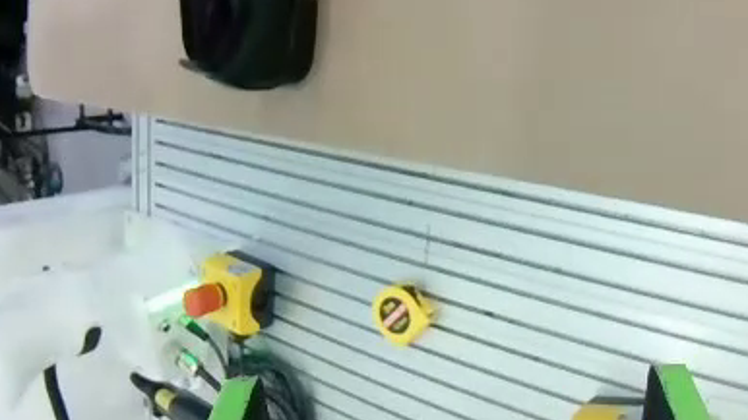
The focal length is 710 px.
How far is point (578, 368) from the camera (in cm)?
62.5
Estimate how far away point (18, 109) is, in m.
2.65
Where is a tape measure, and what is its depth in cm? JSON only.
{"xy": [400, 308], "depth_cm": 70.5}
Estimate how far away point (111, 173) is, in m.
2.40
